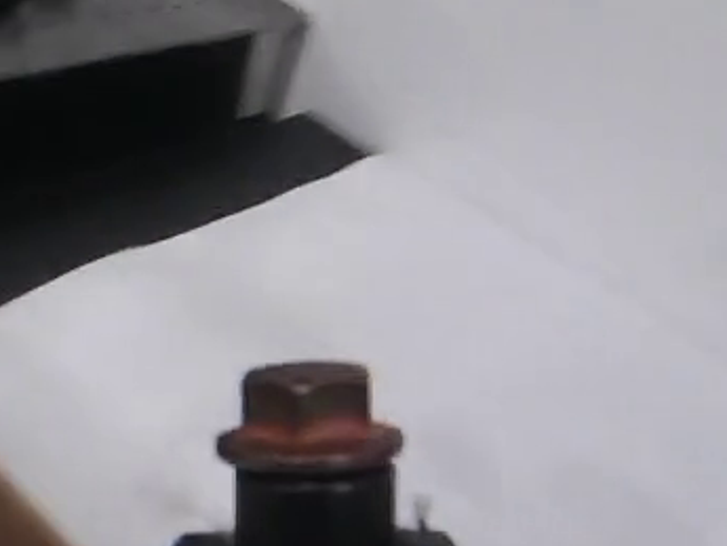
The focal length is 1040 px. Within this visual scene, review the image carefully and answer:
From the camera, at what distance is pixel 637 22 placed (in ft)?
1.941

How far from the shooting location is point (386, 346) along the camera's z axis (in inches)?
21.95

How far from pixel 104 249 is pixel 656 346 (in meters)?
0.337

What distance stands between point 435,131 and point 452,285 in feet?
0.386

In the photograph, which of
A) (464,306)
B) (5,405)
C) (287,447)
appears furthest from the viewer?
(464,306)

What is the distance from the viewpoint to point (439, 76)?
2.219 ft

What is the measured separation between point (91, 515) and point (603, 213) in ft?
1.187

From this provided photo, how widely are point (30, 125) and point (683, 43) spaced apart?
0.356 meters

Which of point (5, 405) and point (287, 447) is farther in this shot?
point (5, 405)

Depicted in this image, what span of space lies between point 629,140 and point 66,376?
34.4 cm

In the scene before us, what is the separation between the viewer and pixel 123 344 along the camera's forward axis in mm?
509

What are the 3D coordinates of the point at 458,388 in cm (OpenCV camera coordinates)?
(5.0, 6.2, 55.2)

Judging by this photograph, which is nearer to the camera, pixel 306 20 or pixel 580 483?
pixel 580 483

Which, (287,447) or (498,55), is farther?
(498,55)

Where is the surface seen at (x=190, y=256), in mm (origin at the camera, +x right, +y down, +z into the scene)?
(-96, -9, 571)

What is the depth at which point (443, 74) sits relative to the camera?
26.53 inches

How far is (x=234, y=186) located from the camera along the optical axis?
691 millimetres

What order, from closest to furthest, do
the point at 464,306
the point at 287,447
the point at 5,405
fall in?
the point at 287,447, the point at 5,405, the point at 464,306

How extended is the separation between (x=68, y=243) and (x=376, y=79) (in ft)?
0.811

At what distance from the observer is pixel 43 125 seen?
574 millimetres

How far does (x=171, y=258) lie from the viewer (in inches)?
22.41

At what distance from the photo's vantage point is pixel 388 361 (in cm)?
54.8

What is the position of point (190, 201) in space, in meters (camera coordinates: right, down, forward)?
(-0.109, -0.045, 0.651)
